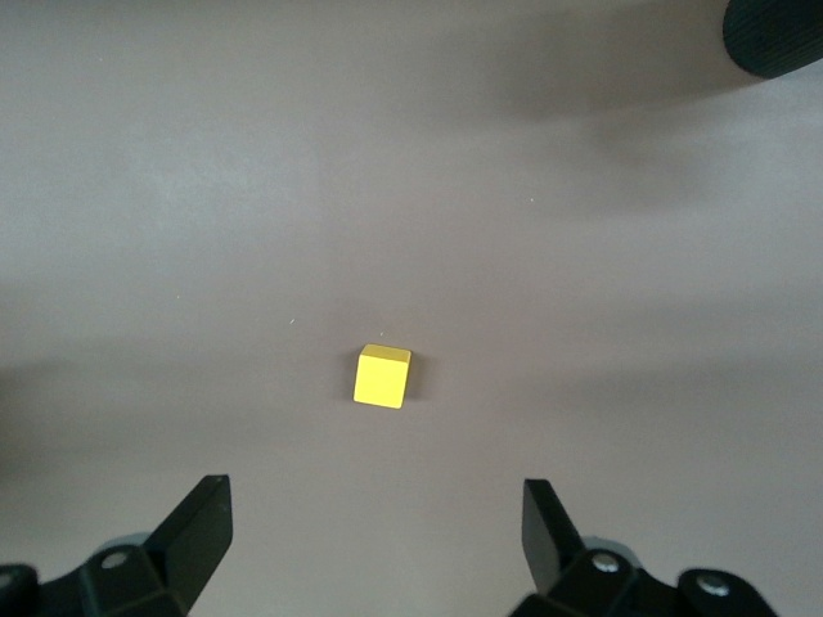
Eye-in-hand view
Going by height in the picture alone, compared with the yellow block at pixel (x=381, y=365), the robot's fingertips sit lower.
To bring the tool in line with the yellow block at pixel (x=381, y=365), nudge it left.
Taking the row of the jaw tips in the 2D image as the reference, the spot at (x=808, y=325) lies above it.
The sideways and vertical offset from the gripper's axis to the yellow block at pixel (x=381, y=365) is 0.8in left and 1.3in down.
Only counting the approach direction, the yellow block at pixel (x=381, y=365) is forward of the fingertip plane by 13.0in.
